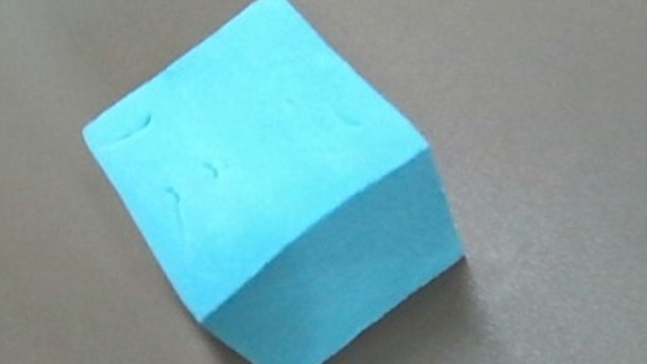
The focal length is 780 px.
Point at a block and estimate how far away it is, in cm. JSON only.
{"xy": [280, 190], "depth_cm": 16.4}
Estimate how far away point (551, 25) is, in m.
0.23
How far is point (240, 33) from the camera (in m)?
0.19
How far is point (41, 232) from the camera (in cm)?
25.9
